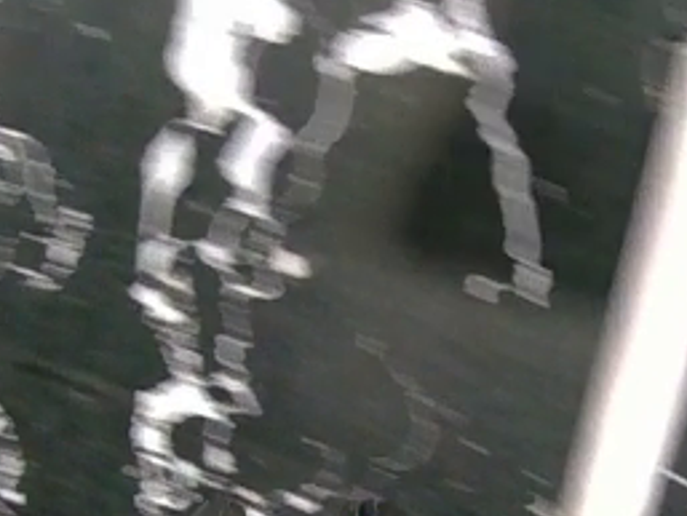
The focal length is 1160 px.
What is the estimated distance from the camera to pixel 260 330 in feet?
0.70

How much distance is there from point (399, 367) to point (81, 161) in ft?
0.22

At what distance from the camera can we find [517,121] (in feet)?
0.61

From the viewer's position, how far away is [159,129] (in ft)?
0.67

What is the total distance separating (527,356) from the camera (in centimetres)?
20.2

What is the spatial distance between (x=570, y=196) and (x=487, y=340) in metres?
0.03

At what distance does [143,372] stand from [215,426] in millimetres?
17

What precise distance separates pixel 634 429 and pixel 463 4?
76 millimetres

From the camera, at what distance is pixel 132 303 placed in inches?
8.68

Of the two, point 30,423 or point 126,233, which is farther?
point 30,423

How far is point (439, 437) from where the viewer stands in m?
0.21

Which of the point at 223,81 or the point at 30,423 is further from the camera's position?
the point at 30,423

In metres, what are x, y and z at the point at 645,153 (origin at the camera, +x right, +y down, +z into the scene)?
(0.047, -0.016, 0.183)

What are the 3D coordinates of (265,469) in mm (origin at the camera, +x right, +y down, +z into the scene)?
(-15, 42, 227)

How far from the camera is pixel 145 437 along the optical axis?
232 mm

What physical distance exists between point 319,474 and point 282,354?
0.087 feet

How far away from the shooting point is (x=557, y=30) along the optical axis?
0.18 meters

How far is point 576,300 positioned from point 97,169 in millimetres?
88

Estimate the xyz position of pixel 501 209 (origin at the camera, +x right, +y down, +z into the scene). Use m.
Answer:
(0.026, -0.008, 0.193)

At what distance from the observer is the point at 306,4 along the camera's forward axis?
0.19 m
